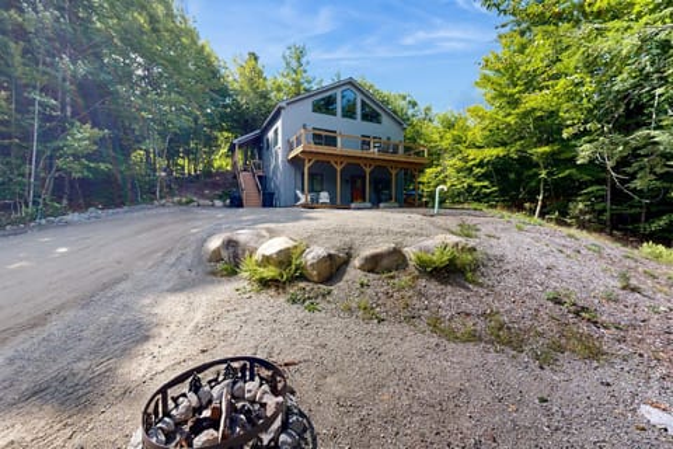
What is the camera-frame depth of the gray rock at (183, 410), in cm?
156.3
